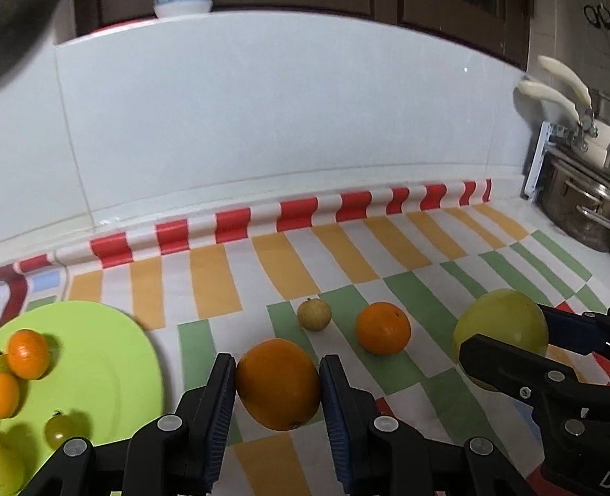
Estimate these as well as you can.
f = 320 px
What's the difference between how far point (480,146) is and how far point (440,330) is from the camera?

7.9 inches

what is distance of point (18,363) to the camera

6.3 inches

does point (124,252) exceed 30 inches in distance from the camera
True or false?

false

